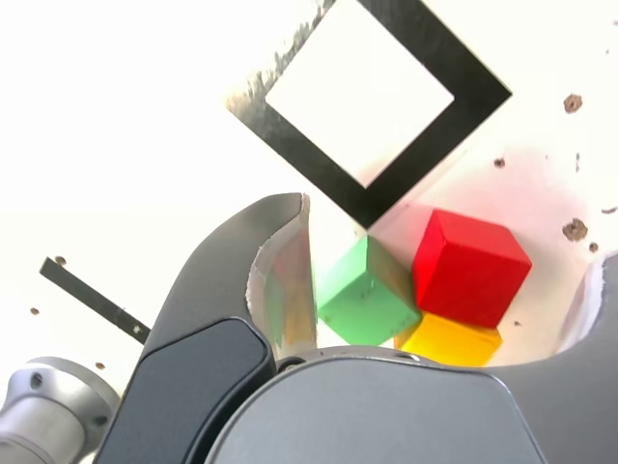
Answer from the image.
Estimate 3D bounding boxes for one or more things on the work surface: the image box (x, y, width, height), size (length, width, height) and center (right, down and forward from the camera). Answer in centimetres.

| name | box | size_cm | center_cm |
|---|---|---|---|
| red cube | [412, 210, 119, 118] | [4.2, 4.1, 4.0] | [7.8, 1.6, 19.3] |

